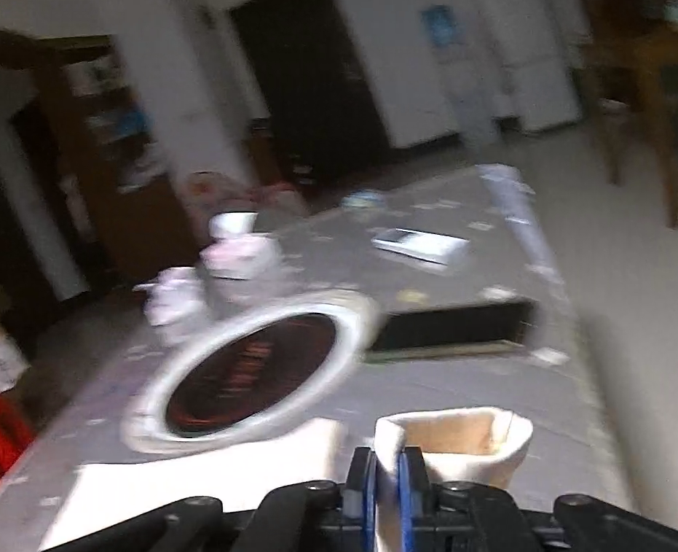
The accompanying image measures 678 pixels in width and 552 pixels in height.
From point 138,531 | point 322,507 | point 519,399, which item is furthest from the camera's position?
point 519,399

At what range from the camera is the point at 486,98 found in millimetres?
4604

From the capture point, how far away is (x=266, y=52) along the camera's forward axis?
482.4 centimetres

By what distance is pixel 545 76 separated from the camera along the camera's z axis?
4111 millimetres

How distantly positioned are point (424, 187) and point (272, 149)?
12.564ft

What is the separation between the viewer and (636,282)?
66.53 inches

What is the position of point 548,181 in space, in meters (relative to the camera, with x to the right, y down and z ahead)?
(1.239, -0.587, 3.033)

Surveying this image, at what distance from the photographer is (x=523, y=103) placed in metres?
4.22

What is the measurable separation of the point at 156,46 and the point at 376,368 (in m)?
4.43

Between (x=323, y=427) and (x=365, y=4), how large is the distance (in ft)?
15.99

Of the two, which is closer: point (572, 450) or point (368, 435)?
point (572, 450)

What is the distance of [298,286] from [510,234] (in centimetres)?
31.8

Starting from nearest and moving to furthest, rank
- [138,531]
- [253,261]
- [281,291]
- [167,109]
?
1. [138,531]
2. [281,291]
3. [253,261]
4. [167,109]

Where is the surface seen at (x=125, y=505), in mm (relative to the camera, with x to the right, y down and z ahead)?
(-197, 201, 429)

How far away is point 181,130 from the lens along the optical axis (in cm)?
434.6

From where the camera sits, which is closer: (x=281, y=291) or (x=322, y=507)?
(x=322, y=507)

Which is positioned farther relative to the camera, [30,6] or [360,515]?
[30,6]

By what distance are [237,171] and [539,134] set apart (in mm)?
2558

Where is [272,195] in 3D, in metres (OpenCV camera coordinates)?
(-0.509, -0.614, 4.049)

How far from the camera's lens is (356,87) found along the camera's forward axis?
484.1cm

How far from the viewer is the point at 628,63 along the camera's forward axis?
5.878ft

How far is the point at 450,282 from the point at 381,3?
4624 mm

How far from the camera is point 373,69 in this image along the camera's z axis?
4752mm
